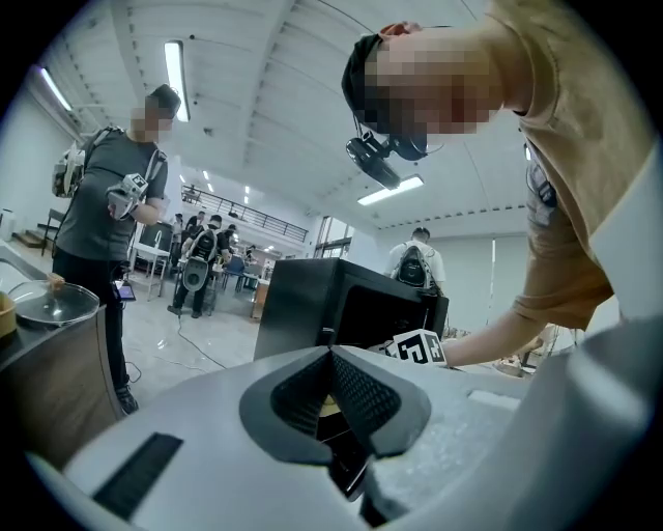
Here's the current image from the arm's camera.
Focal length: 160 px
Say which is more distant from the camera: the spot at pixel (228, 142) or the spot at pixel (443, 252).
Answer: The spot at pixel (443, 252)
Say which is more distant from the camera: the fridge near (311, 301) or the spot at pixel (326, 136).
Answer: The spot at pixel (326, 136)
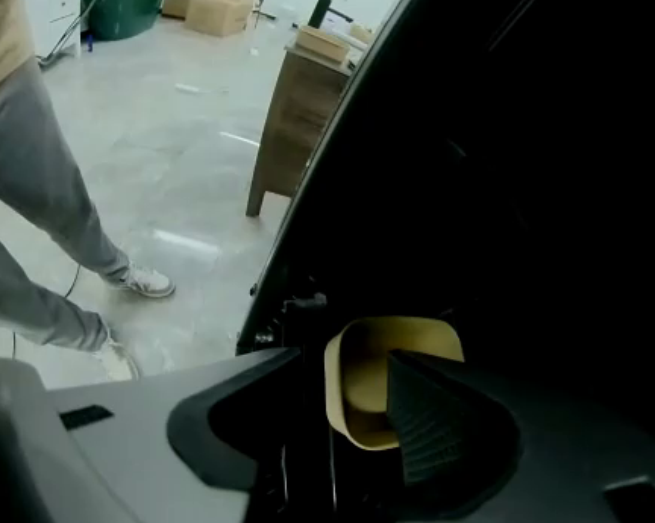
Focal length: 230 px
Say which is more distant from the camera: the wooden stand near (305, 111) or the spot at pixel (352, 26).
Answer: The spot at pixel (352, 26)
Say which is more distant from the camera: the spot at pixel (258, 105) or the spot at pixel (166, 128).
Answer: The spot at pixel (258, 105)
